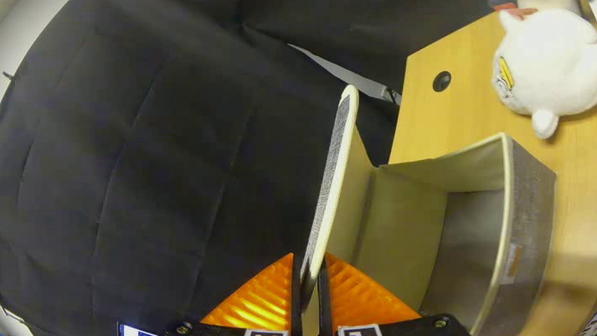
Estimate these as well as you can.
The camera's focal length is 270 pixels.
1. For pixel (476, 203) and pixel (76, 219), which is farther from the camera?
pixel (76, 219)
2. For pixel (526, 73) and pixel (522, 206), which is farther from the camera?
pixel (526, 73)
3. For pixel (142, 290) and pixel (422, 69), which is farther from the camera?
pixel (142, 290)
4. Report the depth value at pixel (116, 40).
approx. 29.2 in
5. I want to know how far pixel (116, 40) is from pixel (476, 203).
approx. 46.3 in
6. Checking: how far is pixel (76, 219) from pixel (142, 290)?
approx. 13.7 in
